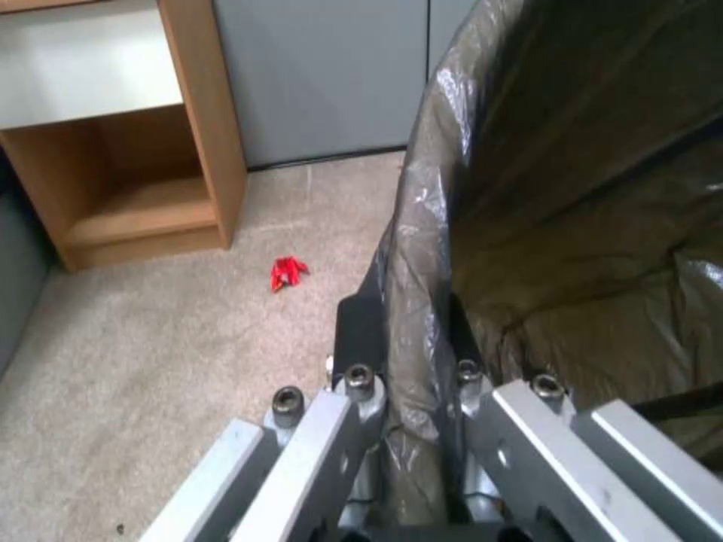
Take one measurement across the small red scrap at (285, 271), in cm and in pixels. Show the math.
Actual size ≈ 8.0 cm
Edge pixels: (271, 277), (305, 265)
Size in the image = √((305 - 271)² + (277 - 265)²) = 36 px
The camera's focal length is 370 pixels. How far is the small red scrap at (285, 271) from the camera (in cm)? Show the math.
Distance from the camera = focal length × actual size / size in the image = 370 × 8.0 / 36 = 82.2 cm
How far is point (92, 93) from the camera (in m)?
0.737
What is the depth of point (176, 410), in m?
0.646
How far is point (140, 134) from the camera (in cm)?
110.4
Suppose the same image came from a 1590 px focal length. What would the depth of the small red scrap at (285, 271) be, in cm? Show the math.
Distance from the camera = focal length × actual size / size in the image = 1590 × 8.0 / 36 = 353.3 cm
